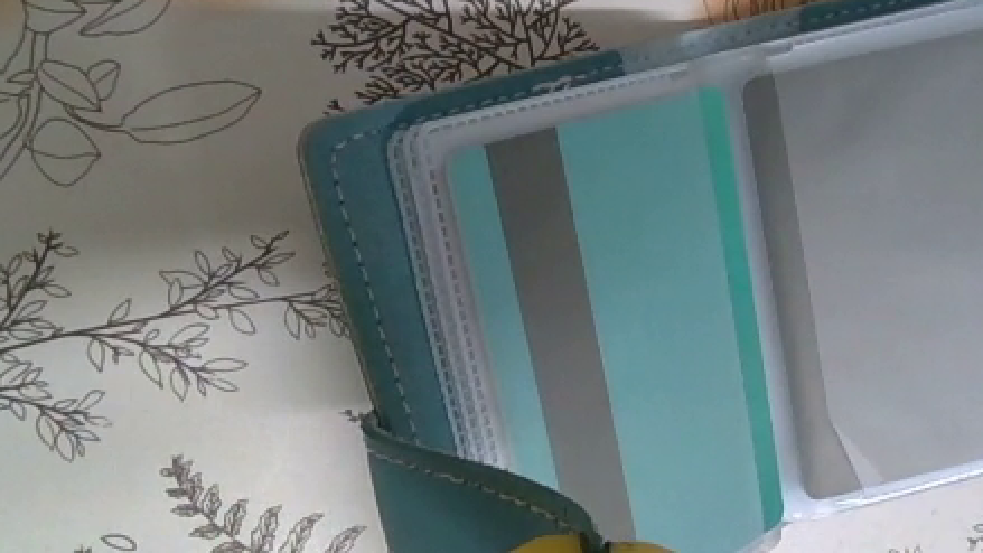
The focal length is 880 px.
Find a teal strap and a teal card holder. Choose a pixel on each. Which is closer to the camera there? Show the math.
Teal strap: pixel (455, 513), depth ≈ 11.8 cm
Teal card holder: pixel (659, 175), depth ≈ 14.1 cm
Compare the depths: 11.8 < 14.1
Closer: teal strap
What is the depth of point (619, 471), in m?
0.145
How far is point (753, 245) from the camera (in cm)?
15.3
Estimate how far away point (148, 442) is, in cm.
13.9
